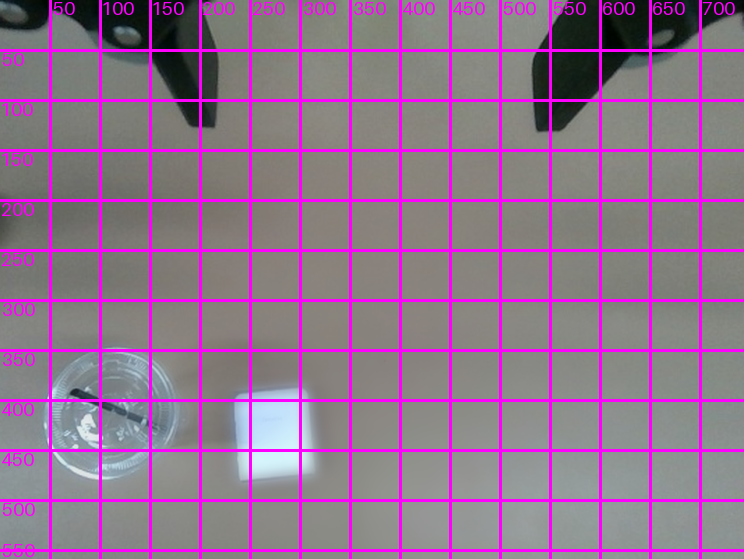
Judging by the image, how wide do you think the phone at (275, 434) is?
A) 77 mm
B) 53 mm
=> A
